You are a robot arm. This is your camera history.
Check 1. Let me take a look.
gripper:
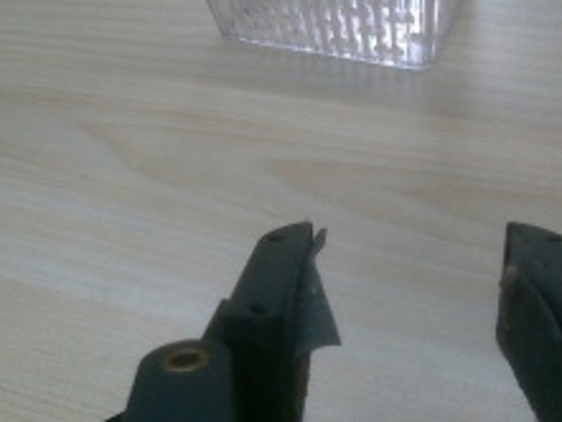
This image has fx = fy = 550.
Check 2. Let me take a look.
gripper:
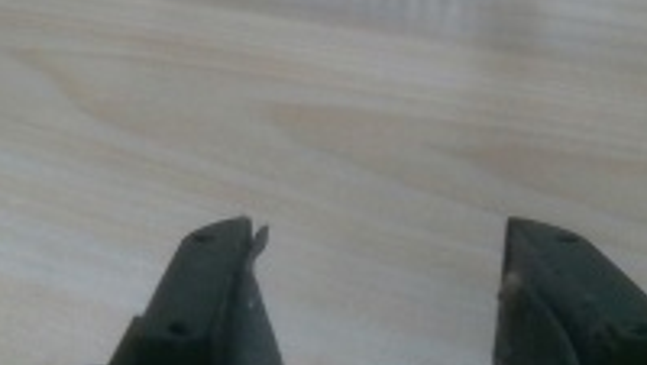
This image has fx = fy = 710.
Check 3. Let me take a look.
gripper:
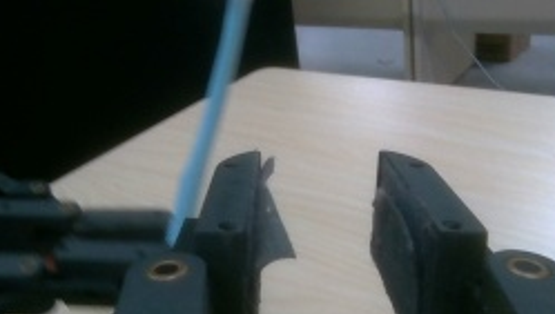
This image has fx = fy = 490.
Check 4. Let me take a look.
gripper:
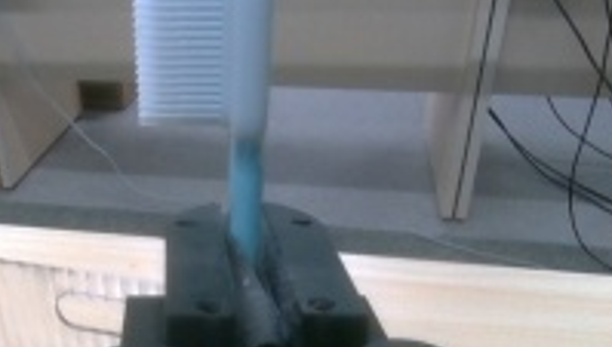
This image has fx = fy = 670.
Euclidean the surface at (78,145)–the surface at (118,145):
5.2 inches
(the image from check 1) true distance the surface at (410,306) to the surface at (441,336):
0.5 inches
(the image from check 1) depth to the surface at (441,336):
6.2 inches
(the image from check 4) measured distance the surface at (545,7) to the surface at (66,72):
41.1 inches
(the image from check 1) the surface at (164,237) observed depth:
7.9 inches
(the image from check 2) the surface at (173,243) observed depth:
6.9 inches
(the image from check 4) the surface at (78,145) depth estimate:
77.5 inches
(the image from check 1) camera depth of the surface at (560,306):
2.8 inches
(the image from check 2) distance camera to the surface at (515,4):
8.3 inches
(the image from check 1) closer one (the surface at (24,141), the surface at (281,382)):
the surface at (281,382)
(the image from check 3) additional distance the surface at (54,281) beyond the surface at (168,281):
3.6 inches
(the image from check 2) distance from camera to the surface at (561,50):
7.8 inches
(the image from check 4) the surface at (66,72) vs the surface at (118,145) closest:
the surface at (66,72)
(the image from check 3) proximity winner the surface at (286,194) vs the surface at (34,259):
the surface at (34,259)
